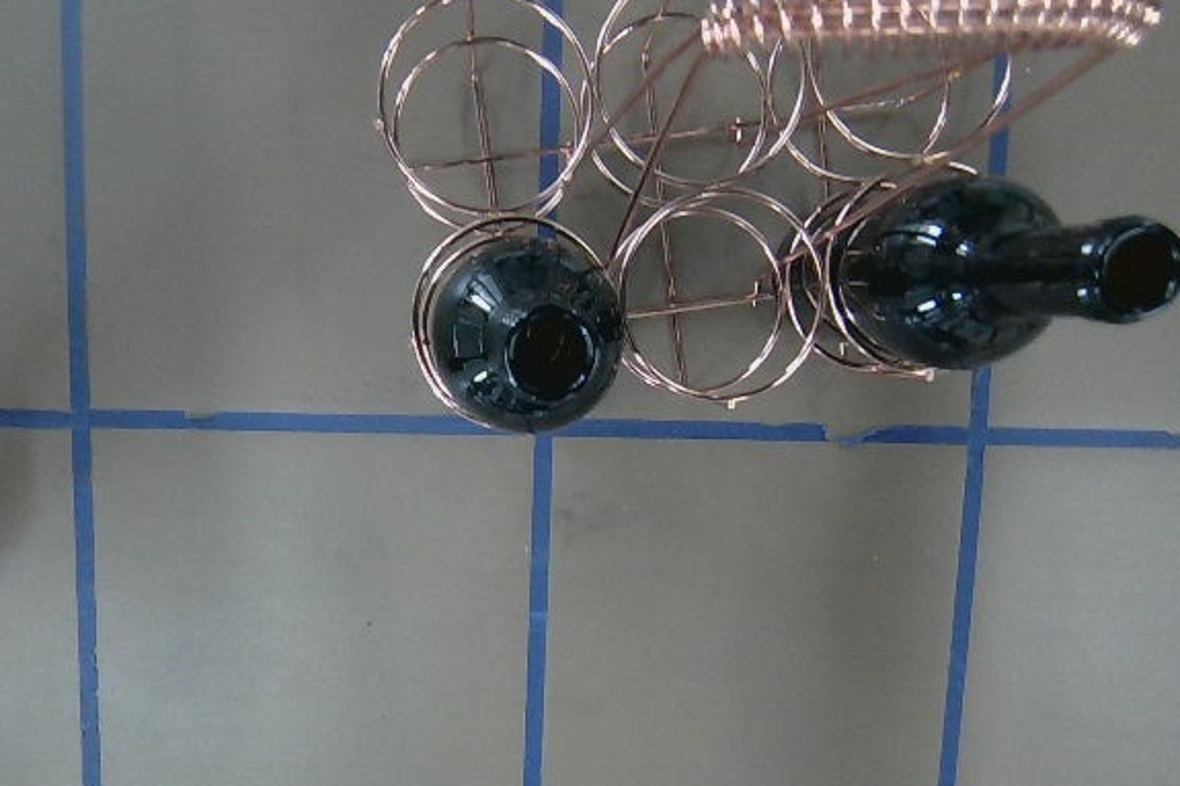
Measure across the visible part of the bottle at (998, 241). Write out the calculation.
Actual size ≈ 6.1 cm
Edges: (980, 178), (1027, 341)
Apparent size = sqrt((1027 - 980)^2 + (341 - 178)^2) = 170 px
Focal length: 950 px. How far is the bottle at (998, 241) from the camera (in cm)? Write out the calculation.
Distance from the camera = focal length * actual size / apparent size = 950 * 6.1 / 170 = 34.1 cm
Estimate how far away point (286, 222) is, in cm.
48.7
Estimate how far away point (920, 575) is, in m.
0.524
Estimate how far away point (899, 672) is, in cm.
53.1
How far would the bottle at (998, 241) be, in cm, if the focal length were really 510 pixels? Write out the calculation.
Distance from the camera = focal length * actual size / apparent size = 510 * 6.1 / 170 = 18.3 cm
